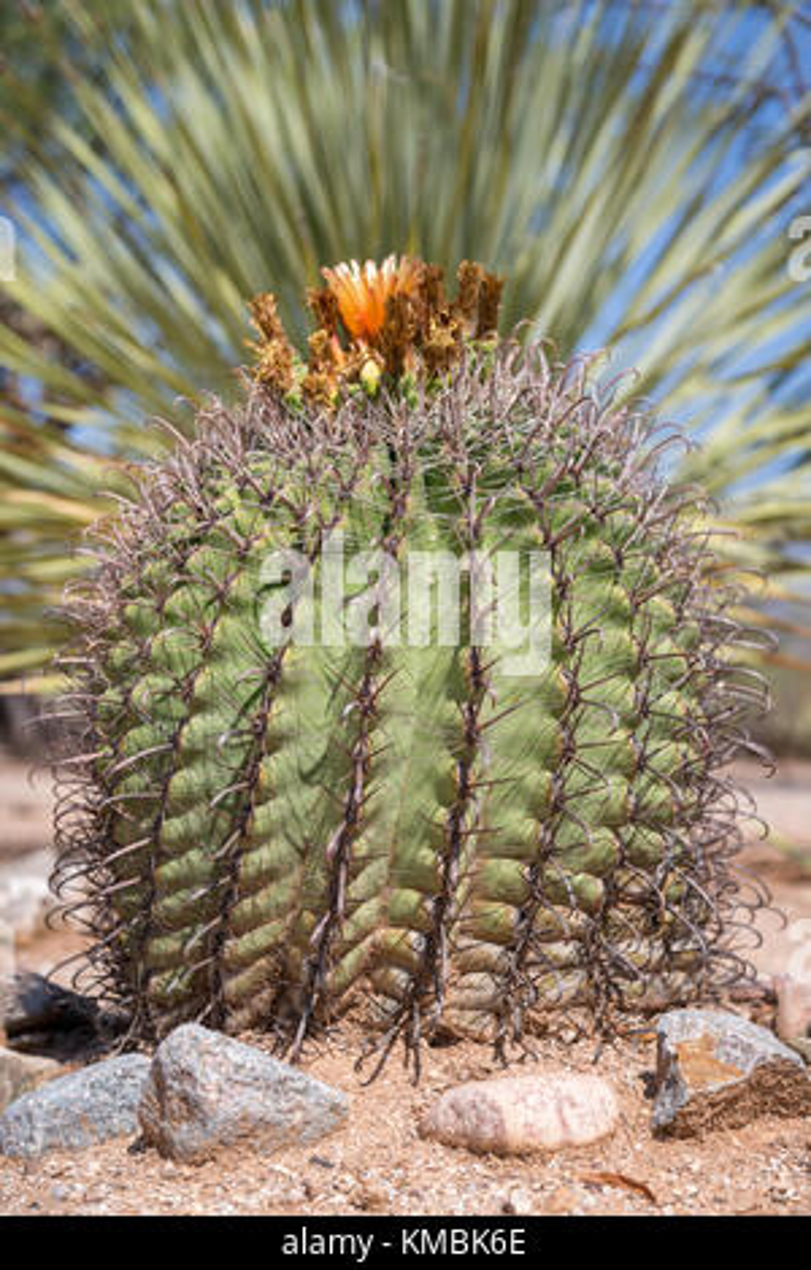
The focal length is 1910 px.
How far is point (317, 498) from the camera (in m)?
1.281
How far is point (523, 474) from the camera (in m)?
1.296
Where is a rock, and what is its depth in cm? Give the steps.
Location: (231, 1098)
Edge pixels: (144, 1090), (347, 1109)
Size in the image = sqrt((347 - 144)**2 + (1109 - 1090)**2) = 204 px
True size ~ 12.5 cm
Distance = focal length * true size / size in the image = 1910 * 12.5 / 204 = 117.0 cm
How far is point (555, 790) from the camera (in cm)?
127.3
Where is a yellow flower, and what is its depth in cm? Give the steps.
Location: (371, 293)
Edge pixels: (341, 314), (417, 260)
Size in the image = sqrt((417 - 341)**2 + (314 - 260)**2) = 93 px
True size ~ 6.9 cm
Distance = focal length * true size / size in the image = 1910 * 6.9 / 93 = 141.7 cm
